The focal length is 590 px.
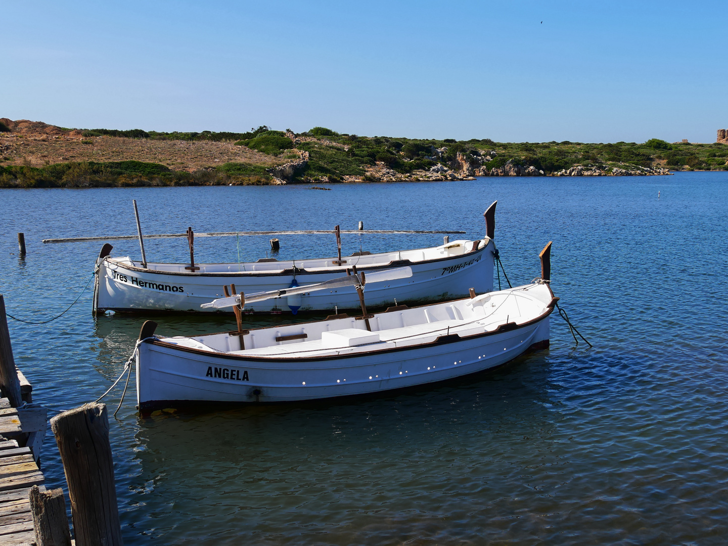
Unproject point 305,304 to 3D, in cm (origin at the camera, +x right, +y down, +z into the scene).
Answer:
(-220, 117, 2223)

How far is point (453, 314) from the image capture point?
1805 cm

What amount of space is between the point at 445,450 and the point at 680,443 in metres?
4.86

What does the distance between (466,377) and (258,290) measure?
918cm

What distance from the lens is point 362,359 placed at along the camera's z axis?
13.9m

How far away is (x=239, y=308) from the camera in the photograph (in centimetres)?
1457

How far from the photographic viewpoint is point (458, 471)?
11129mm

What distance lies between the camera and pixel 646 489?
34.5ft

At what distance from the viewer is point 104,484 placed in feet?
21.1

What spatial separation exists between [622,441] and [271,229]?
3433 cm

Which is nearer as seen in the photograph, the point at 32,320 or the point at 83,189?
the point at 32,320

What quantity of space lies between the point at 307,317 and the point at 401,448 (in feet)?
34.8

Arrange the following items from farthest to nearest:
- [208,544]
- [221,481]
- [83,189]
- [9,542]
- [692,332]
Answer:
[83,189] > [692,332] > [221,481] > [208,544] > [9,542]

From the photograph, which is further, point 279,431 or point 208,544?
point 279,431

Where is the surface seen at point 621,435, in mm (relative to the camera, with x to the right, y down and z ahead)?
(5452, 3441, 12576)

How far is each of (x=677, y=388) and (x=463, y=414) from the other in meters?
5.65

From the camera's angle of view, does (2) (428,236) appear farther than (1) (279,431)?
Yes

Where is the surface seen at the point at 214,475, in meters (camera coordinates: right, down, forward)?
(-2.78, 3.76, 10.99)

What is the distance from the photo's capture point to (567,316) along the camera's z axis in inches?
830

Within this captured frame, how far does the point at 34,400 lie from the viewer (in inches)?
548

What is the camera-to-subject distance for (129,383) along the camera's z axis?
1530cm

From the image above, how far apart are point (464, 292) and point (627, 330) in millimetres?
7169

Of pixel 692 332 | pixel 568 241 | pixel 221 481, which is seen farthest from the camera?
pixel 568 241
